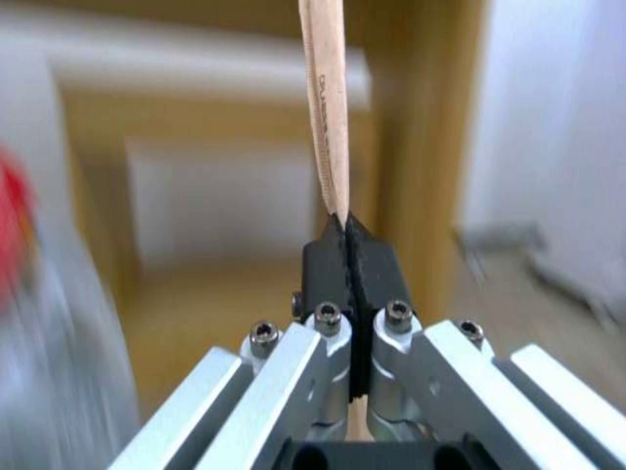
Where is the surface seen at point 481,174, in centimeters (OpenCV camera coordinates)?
(78.7, -21.1, 148.1)

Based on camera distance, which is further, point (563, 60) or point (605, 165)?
point (563, 60)

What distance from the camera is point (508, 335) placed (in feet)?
3.228

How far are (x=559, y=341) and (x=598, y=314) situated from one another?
0.284m

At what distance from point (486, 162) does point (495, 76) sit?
0.284 meters

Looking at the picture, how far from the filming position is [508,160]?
1511mm

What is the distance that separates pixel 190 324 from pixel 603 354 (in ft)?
3.817

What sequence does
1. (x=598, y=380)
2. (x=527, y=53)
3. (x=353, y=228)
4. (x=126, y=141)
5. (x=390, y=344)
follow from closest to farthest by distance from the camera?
(x=390, y=344) < (x=353, y=228) < (x=126, y=141) < (x=598, y=380) < (x=527, y=53)

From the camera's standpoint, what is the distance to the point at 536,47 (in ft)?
4.616

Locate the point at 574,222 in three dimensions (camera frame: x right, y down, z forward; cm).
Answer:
(95.0, -3.2, 114.6)

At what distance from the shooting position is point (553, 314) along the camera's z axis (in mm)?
1103

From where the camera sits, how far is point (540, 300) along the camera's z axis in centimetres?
118.0

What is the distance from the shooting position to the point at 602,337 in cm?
99.7

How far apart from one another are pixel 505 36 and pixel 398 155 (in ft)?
3.206

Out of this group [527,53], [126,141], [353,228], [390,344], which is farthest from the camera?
[527,53]

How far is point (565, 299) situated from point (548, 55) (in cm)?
84.2

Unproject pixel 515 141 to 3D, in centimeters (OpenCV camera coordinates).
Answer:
(95.8, -33.2, 149.5)

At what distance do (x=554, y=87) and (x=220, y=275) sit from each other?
1634 millimetres

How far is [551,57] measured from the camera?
4.723 ft

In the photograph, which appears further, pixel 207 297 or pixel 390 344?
pixel 207 297

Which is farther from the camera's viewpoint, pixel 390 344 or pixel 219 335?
pixel 219 335

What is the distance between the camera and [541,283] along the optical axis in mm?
1307

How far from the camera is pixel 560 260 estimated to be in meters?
1.207
